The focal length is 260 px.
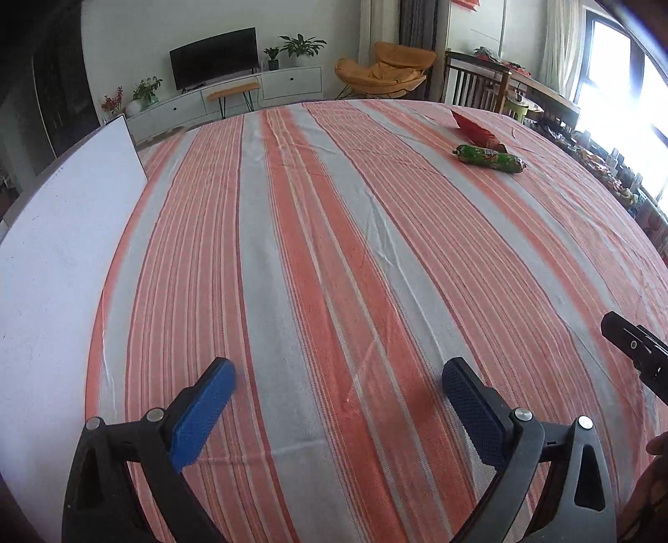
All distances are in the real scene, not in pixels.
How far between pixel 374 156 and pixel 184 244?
20.4cm

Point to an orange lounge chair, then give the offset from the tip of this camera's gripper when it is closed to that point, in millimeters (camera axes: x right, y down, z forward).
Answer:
(382, 72), offset (347, -1704, 1328)

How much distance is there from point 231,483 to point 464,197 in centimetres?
26.4

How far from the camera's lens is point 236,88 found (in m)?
1.724

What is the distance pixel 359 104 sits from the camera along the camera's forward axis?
0.389 m

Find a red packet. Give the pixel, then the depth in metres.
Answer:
(475,129), 0.275 metres

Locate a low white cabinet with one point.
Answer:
(282, 84)

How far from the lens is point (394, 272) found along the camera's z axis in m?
0.152

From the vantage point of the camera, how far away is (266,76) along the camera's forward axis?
1777 millimetres

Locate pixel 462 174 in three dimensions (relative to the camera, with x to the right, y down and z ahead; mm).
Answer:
(133, -120, 231)

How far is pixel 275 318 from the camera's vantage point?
0.437ft

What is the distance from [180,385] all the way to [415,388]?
11.8cm

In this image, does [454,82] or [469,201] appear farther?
[454,82]

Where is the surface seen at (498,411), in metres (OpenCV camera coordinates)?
(0.054, 0.041, 0.066)

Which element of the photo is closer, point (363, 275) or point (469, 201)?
point (363, 275)

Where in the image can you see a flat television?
(213, 56)

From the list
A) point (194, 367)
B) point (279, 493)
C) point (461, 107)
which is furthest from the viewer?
point (461, 107)

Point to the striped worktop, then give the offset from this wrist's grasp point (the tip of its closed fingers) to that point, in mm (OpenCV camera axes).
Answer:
(334, 250), offset (-2, -58, 32)

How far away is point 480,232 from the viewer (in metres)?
0.176

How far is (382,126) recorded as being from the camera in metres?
0.310

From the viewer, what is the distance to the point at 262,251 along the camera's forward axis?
0.533 feet

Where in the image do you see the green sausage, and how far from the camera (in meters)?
(488,158), 0.234 meters

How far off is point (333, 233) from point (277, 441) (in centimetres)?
13.1
